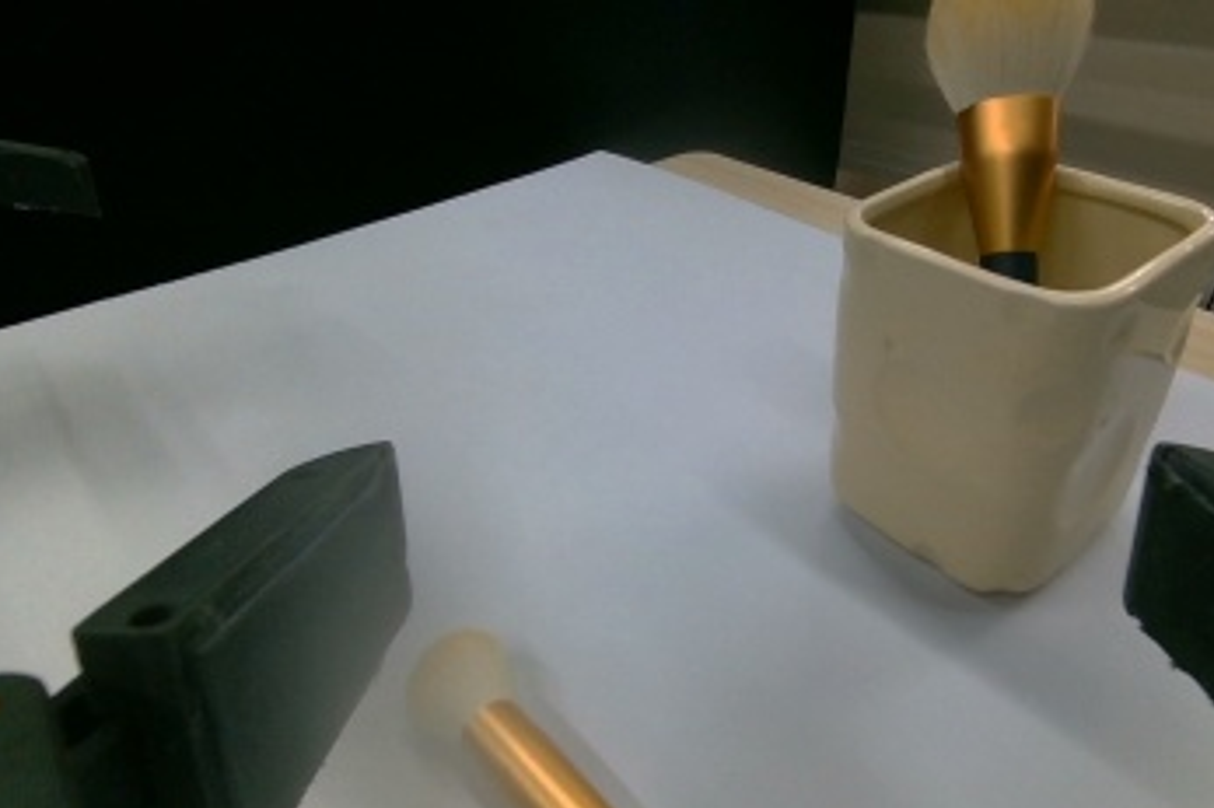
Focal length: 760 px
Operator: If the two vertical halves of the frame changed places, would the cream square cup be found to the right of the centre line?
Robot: no
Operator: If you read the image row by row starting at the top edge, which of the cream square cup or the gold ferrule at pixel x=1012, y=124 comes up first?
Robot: the gold ferrule
